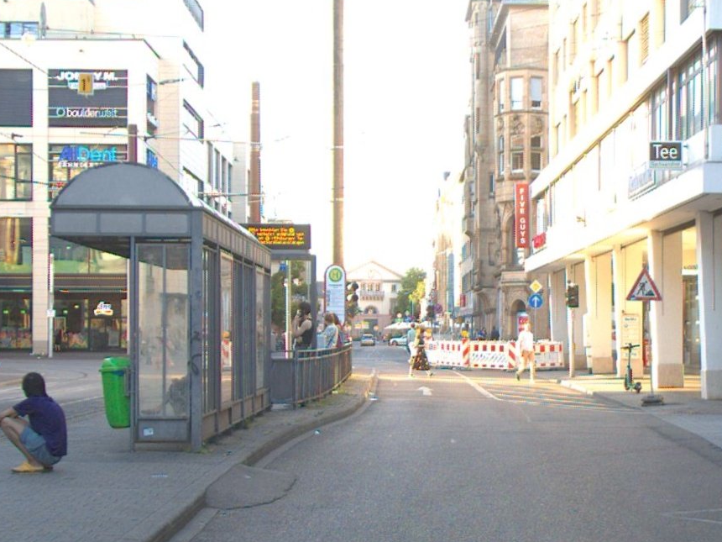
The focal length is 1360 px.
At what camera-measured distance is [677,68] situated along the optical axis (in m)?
31.9

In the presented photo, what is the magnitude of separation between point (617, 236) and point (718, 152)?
1321cm

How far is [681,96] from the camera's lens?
31.8 metres

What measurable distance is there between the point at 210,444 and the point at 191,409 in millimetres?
468

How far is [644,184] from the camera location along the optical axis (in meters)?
33.8

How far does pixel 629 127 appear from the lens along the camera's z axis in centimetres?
3852

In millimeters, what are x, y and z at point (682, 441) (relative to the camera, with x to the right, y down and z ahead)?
(4575, 2318, 19035)

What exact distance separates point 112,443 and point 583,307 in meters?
41.1

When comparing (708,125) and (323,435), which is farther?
(708,125)

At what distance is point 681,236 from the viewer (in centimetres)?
3735

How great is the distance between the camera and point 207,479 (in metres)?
12.5

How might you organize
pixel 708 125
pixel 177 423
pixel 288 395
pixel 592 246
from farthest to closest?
pixel 592 246 → pixel 708 125 → pixel 288 395 → pixel 177 423

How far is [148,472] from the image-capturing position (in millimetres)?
12815

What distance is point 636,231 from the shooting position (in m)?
38.5

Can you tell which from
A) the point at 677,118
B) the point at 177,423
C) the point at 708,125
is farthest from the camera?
the point at 677,118

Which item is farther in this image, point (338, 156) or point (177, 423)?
point (338, 156)

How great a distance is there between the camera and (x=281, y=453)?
658 inches

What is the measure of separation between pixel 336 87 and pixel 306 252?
21526 mm

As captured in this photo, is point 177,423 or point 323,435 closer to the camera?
point 177,423

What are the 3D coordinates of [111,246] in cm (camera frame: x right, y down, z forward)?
(-321, -29, 1776)

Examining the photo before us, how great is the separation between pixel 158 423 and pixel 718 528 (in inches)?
262

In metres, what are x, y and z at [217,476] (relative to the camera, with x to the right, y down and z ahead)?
(-1.34, 1.83, 12.75)

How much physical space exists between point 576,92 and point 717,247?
971 inches
